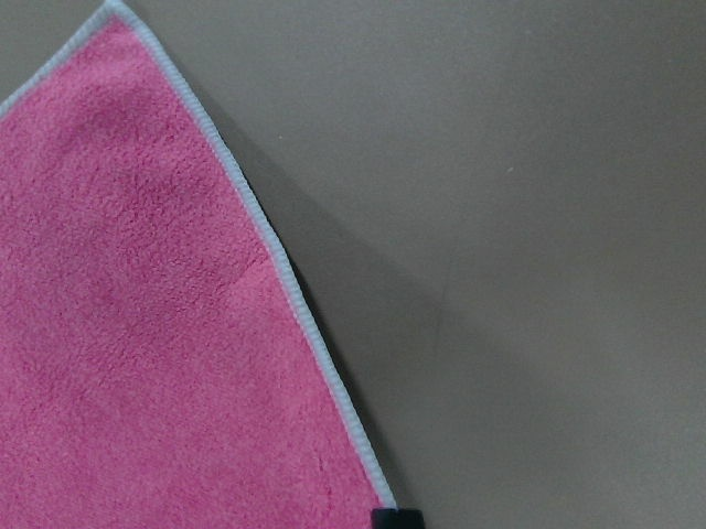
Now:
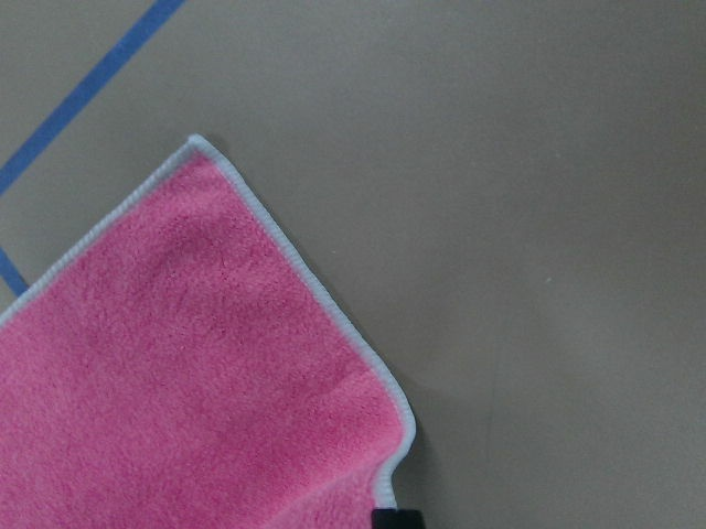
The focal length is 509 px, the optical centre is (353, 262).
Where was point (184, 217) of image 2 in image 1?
[97, 87]
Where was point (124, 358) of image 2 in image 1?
[29, 244]
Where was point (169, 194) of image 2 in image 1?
[83, 63]
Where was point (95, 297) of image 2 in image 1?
[1, 178]
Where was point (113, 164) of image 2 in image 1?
[25, 33]
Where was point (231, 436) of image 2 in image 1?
[140, 329]
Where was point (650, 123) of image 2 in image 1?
out of view
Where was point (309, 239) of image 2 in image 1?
[229, 111]
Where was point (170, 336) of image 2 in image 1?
[79, 220]
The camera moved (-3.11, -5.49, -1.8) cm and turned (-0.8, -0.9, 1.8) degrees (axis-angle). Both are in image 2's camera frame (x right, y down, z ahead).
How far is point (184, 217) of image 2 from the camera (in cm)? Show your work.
In image 1: (97, 87)
Lens distortion: small
Corrected for the turn = (97, 87) rotated by (0.8, 0.9, -1.8) degrees = (100, 88)
Shift in y = 88 - 217 = -129 px
Pixels from centre = 88 - 262 = -174 px
Depth = (focal length · move down - pixels from centre · move ahead) / shift = (509 · (-5.49) - (-174) · (-1.8)) / (-129) = (-2794.41 - 313.2) / (-129) = -3107.61 / (-129) = 24.1 cm
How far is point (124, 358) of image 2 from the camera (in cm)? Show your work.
In image 1: (29, 244)
Lens distortion: small
Corrected for the turn = (29, 244) rotated by (0.8, 0.9, -1.8) degrees = (39, 247)
Shift in y = 247 - 358 = -111 px
Pixels from centre = 247 - 262 = -15 px
Depth = (focal length · move down - pixels from centre · move ahead) / shift = (509 · (-5.49) - (-15) · (-1.8)) / (-111) = (-2794.41 - 27) / (-111) = -2821.41 / (-111) = 25.4 cm
